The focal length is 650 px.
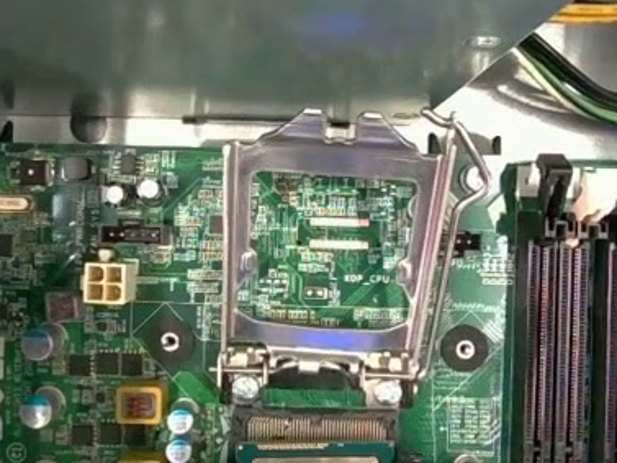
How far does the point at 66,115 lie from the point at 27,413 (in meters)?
0.077

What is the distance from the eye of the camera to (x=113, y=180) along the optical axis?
0.535 ft

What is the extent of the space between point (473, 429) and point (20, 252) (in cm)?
12.5

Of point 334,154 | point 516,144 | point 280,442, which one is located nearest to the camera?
point 334,154

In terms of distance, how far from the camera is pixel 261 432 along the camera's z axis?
159mm

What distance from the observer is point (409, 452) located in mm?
165

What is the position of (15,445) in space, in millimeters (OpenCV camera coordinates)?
(-75, 55, 161)

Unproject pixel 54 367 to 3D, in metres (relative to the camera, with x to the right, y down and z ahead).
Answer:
(-0.065, 0.035, 0.162)

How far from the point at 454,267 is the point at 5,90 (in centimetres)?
11.6

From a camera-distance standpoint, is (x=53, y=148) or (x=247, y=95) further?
(x=53, y=148)

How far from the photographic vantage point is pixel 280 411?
162mm

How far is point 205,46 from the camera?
106 millimetres

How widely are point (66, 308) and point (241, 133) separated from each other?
63 mm

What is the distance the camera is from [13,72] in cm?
12.6

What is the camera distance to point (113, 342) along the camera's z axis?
0.163 m

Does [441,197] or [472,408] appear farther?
[472,408]

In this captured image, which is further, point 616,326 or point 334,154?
point 616,326

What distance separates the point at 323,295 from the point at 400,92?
56mm

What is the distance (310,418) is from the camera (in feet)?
0.525

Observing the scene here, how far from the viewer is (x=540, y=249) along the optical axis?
16.6 cm

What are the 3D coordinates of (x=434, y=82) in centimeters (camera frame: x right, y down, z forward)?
(2.4, -2.9, 12.8)

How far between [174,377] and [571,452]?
0.102 m

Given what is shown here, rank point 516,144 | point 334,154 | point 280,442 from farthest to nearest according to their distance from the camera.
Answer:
point 516,144 > point 280,442 > point 334,154
